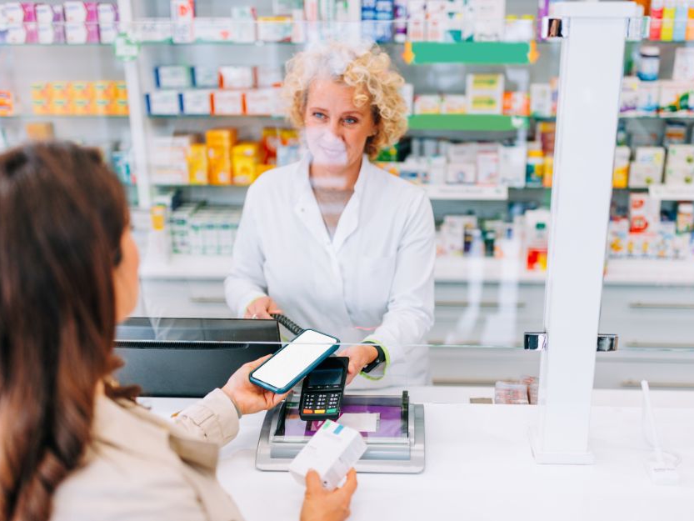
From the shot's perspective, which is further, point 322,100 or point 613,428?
point 322,100

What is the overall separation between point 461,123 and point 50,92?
6.80 ft

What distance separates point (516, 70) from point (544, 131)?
348mm

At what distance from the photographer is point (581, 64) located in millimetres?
1204

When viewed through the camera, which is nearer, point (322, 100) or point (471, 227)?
point (322, 100)

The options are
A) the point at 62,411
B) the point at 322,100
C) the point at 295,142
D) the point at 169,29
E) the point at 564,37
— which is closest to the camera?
the point at 62,411

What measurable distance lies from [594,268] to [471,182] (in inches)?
85.2

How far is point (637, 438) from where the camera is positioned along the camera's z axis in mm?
1502

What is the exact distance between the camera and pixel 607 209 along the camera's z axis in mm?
1258

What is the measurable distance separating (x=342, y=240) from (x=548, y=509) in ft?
3.41

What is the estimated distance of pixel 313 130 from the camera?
6.73 ft

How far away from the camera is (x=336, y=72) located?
1.89 m

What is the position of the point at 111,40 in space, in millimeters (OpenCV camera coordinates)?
(-1083, -1012, 3058)

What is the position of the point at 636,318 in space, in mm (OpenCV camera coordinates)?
(1206, 243, 2686)

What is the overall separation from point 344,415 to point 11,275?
903mm

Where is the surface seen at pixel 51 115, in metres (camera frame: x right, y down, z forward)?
(-1.48, -0.73, 3.35)

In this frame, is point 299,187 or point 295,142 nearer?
point 299,187

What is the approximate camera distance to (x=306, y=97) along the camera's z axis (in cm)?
196

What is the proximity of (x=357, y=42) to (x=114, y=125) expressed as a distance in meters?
2.01

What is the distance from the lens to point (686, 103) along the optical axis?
3.26 metres

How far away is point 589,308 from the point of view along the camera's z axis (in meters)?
1.32

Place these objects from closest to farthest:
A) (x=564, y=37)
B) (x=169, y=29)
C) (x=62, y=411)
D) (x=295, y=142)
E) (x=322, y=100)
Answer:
(x=62, y=411) → (x=564, y=37) → (x=322, y=100) → (x=169, y=29) → (x=295, y=142)

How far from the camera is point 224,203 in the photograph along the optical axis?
336 cm
